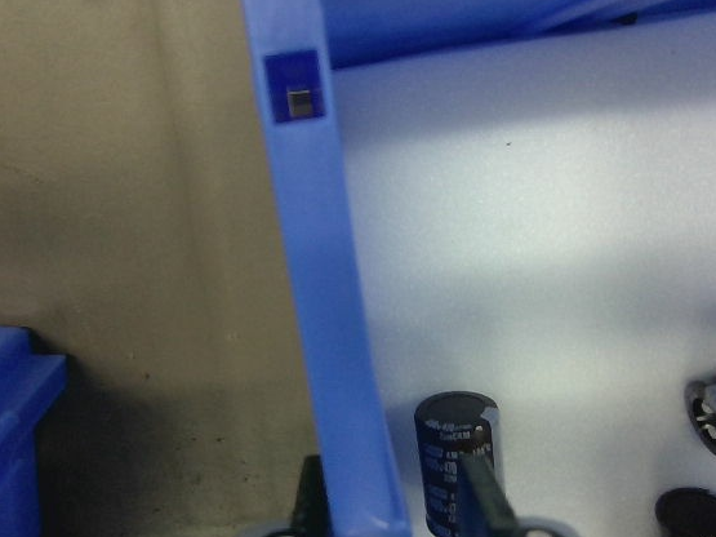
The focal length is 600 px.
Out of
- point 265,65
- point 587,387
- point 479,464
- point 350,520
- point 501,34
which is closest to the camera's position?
point 265,65

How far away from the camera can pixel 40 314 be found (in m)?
0.233

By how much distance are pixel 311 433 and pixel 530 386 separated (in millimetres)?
94

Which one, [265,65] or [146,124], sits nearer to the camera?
[265,65]

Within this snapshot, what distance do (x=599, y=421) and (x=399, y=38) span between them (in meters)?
0.173

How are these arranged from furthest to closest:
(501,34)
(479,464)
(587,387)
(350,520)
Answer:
1. (587,387)
2. (501,34)
3. (479,464)
4. (350,520)

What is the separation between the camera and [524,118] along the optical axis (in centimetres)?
21.7

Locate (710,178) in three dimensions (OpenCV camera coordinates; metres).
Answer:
(0.134, -0.034, 0.227)

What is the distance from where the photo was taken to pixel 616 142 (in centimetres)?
22.2

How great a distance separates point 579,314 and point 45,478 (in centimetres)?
23.2

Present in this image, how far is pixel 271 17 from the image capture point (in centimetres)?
9.3

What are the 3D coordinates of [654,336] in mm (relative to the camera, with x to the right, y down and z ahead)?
(119, 27, 241)

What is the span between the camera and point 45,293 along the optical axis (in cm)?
23.1

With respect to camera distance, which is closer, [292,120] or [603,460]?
[292,120]

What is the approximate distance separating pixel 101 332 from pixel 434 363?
133mm

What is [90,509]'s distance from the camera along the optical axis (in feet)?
0.838

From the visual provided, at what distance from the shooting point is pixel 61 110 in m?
0.215

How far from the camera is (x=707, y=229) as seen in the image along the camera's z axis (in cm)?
23.2

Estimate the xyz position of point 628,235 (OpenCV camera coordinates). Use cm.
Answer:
(10.4, -1.3, 23.1)

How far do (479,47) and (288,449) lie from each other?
6.98 inches

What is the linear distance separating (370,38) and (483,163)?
0.067m

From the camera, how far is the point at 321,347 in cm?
10.7

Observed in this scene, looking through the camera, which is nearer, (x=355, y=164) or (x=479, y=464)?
(x=479, y=464)
